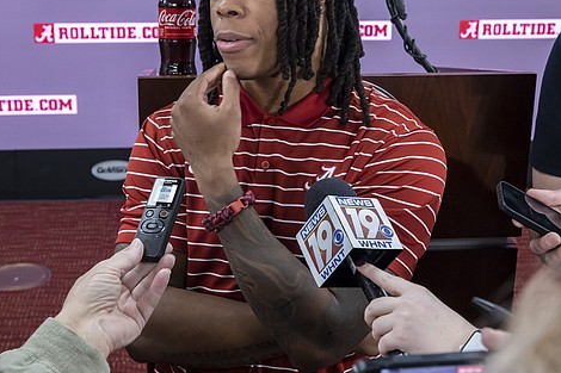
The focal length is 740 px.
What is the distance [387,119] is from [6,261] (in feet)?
8.56

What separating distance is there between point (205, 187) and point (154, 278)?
0.17 m

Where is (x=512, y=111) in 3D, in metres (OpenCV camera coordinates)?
(0.45, -0.15, 1.46)

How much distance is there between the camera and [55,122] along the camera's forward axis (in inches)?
156

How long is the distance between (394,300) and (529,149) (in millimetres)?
825

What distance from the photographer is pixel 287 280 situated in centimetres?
100

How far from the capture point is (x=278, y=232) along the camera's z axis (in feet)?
3.75

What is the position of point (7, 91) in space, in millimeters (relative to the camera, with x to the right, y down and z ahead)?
(-1464, -513, 3894)

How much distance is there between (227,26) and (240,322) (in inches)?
18.5

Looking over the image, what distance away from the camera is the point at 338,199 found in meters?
0.86

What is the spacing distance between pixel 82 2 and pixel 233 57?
2895 mm

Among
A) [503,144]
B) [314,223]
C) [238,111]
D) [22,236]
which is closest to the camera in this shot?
[314,223]

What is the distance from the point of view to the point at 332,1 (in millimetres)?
1273

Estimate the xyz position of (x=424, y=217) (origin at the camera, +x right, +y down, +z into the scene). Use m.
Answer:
(0.21, 0.05, 1.10)

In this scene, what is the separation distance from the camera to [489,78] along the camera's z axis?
56.2 inches

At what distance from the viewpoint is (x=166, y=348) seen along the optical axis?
3.59 ft

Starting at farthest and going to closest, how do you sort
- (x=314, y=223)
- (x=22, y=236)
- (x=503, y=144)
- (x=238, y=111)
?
1. (x=22, y=236)
2. (x=503, y=144)
3. (x=238, y=111)
4. (x=314, y=223)

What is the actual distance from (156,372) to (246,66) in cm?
53

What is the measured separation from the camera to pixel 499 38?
162 inches

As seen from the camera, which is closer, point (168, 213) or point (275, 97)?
point (168, 213)

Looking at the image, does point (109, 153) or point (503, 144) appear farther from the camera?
point (109, 153)

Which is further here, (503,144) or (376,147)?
(503,144)

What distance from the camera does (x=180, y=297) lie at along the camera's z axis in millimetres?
1091
